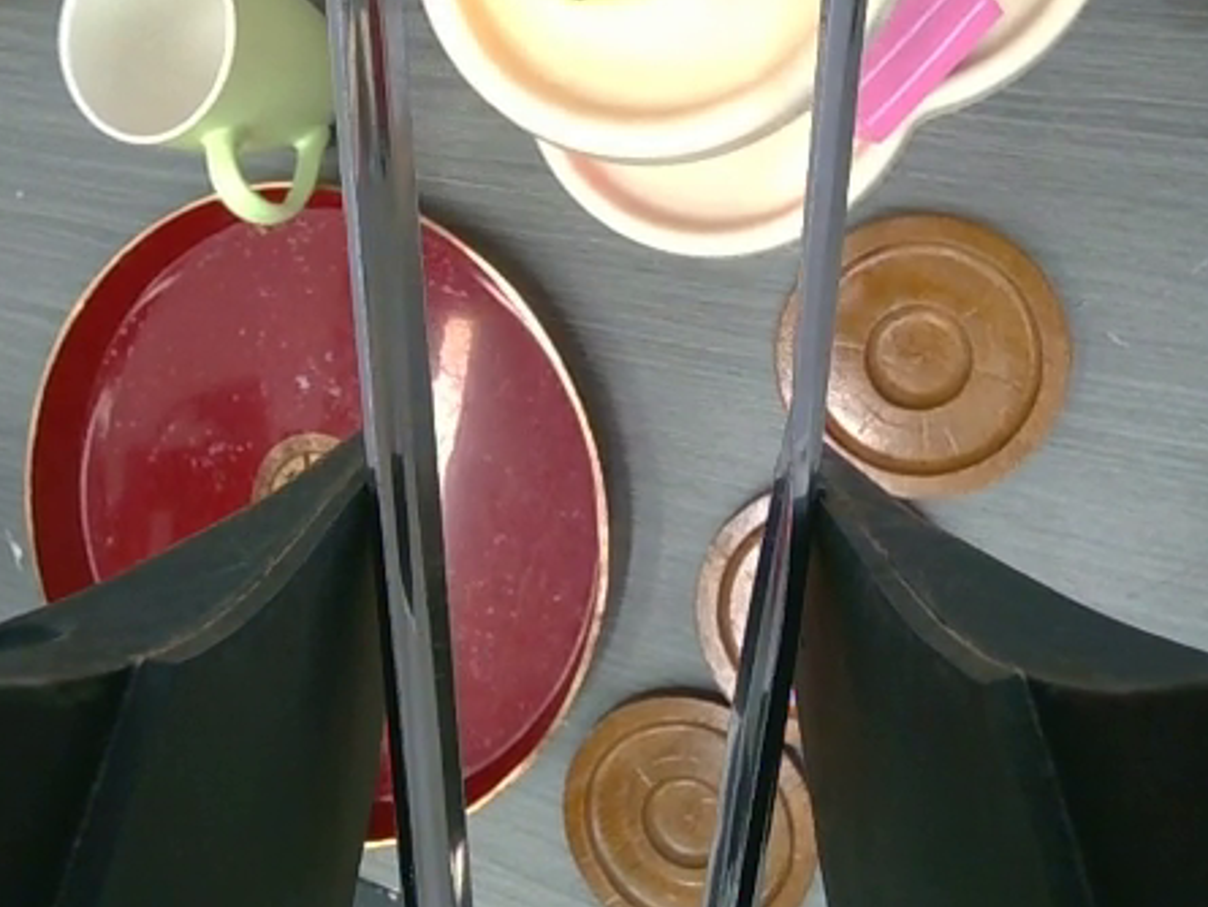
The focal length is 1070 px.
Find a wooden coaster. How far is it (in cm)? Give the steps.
Position in the image: (954, 348)
Endpoints: (938, 496), (965, 223)
Apparent size = √((965 - 938)² + (496 - 223)²) = 274 px
True size ≈ 10.5 cm
Depth = focal length · true size / apparent size = 1070 · 10.5 / 274 = 41.0 cm
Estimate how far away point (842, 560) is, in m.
0.100
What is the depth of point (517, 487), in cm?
46.7
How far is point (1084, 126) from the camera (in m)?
0.395
